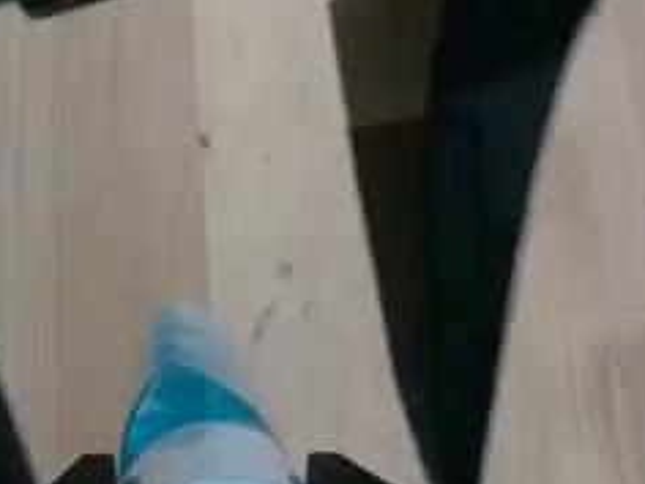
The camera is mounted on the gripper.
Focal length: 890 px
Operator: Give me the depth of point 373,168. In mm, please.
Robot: 130
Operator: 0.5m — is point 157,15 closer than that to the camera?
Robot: yep
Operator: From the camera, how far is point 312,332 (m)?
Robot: 0.266
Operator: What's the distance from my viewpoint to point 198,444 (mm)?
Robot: 94
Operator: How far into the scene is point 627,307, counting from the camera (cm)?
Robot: 28.5
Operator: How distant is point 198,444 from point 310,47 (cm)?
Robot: 22.7
